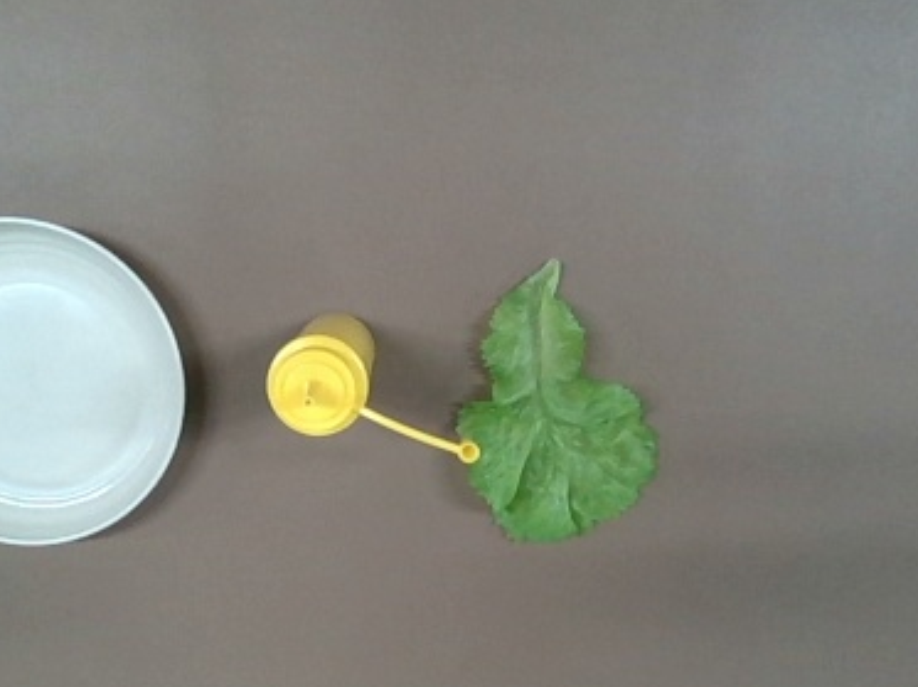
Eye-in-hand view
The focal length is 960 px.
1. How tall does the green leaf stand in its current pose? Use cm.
Approximately 2.1 cm.
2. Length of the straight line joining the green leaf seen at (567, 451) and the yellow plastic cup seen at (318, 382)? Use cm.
Approximately 20.8 cm.
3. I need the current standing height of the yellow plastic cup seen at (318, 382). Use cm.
Approximately 16.5 cm.
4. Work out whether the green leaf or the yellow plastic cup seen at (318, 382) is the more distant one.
The green leaf.
